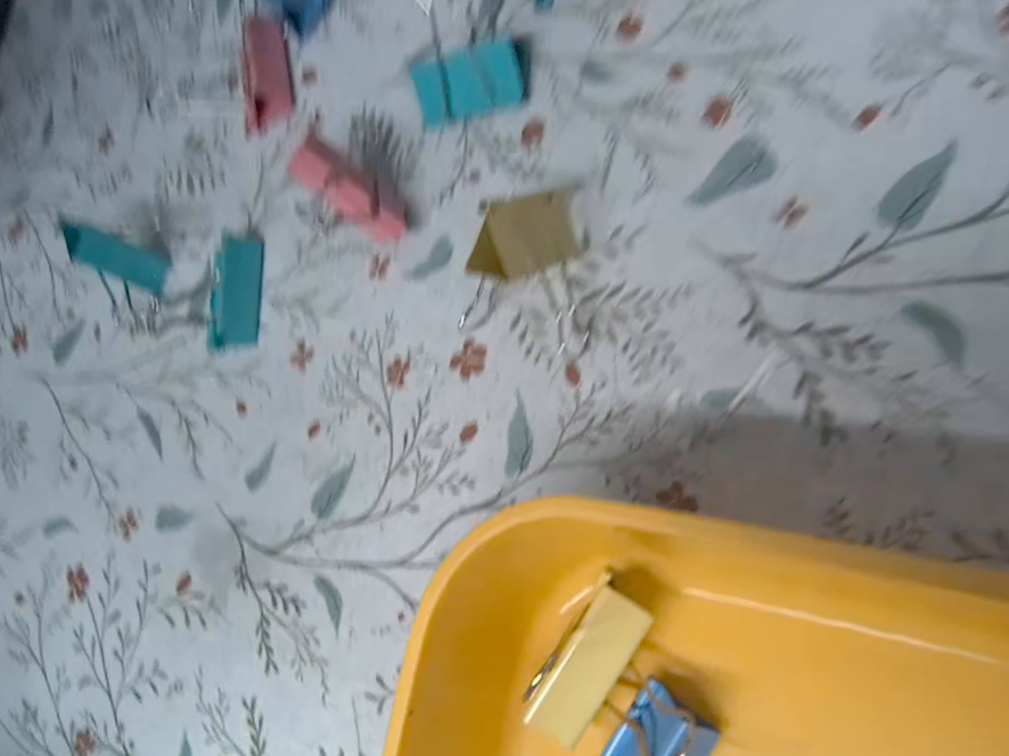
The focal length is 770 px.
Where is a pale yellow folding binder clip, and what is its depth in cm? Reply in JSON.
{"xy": [589, 663], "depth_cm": 24.9}
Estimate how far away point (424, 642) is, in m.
0.23
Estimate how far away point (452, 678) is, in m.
0.24
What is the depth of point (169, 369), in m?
0.41
